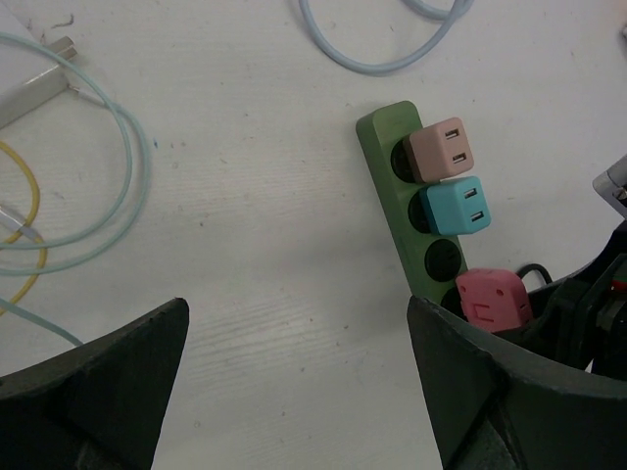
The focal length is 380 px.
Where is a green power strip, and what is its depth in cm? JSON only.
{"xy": [432, 258], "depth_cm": 32.0}
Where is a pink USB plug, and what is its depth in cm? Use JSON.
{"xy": [495, 299], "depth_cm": 29.3}
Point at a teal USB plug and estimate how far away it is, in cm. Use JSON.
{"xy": [456, 206], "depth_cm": 27.8}
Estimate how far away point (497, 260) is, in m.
0.394
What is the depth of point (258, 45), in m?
0.294
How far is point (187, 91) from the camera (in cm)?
27.2
